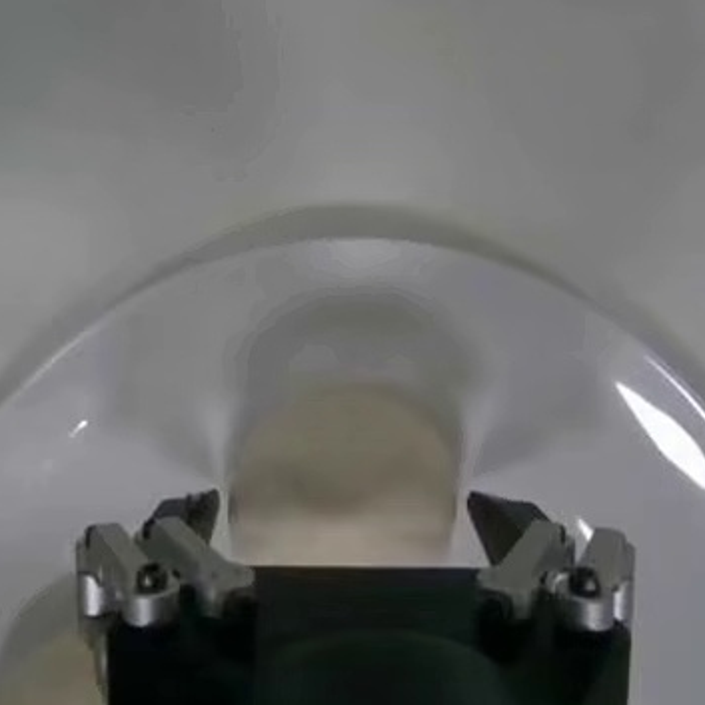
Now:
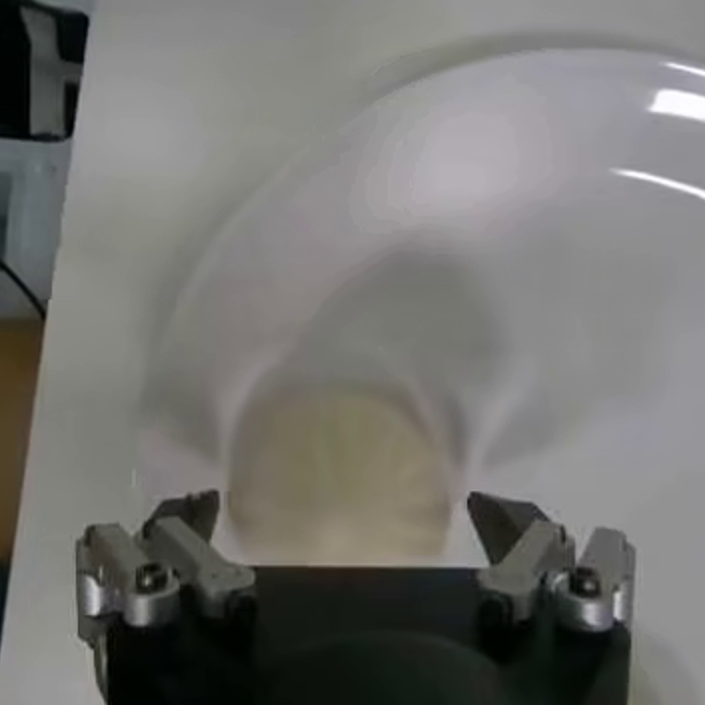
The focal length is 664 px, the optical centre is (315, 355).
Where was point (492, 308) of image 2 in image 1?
[264, 505]
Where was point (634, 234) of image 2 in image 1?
[396, 412]
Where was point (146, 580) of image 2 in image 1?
on the gripper
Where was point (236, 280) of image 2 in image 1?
out of view
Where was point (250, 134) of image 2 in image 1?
[0, 344]
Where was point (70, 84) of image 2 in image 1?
out of view
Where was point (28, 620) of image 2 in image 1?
out of view
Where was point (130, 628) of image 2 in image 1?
on the gripper
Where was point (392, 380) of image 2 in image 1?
hidden
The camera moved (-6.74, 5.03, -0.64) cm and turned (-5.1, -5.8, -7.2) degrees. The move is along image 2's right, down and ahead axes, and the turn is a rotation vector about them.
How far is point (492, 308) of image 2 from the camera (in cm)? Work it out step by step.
Same point in image 1: (264, 505)
Lens distortion: small
With the camera's turn undone = (264, 505) rotated by (5.1, 5.8, 7.2) degrees = (317, 440)
Shift in x = 317 − 492 = -175 px
Pixels from centre = 317 − 315 = 2 px
Depth = (focal length × move right − pixels from centre × move ahead) ÷ shift = (664 × (-6.74) − 2 × (-0.64)) ÷ (-175) = (-4475.36 − (-1.28)) ÷ (-175) = -4474.08 ÷ (-175) = 25.6 cm
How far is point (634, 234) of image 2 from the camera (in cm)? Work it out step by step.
Same point in image 1: (396, 412)
Lens distortion: small
With the camera's turn undone = (396, 412) rotated by (5.1, 5.8, 7.2) degrees = (460, 367)
Shift in x = 460 − 634 = -174 px
Pixels from centre = 460 − 315 = 145 px
Depth = (focal length × move right − pixels from centre × move ahead) ÷ shift = (664 × (-6.74) − 145 × (-0.64)) ÷ (-174) = (-4475.36 − (-92.8)) ÷ (-174) = -4382.56 ÷ (-174) = 25.2 cm
